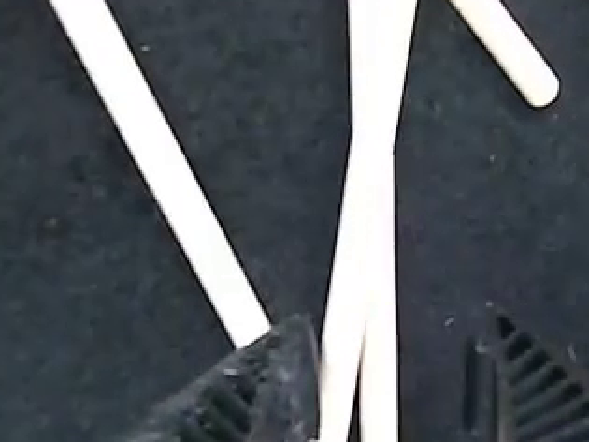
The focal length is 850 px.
I'd like the distance from the camera to the point at (133, 49).
122 millimeters.
The point at (503, 167) is less than 100 millimeters from camera, true? True or false?
false
Calculate the distance from the point at (129, 263) to the point at (517, 100).
They're about 68 millimeters apart.
